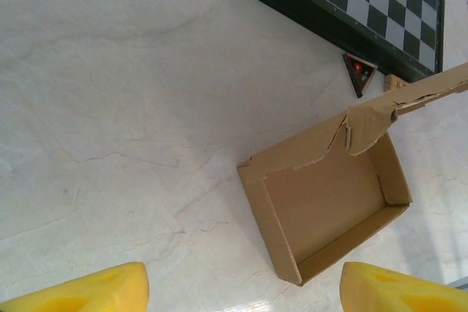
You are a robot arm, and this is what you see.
The box @ (327,186) lies roughly 13.0 inches from the fingertips.
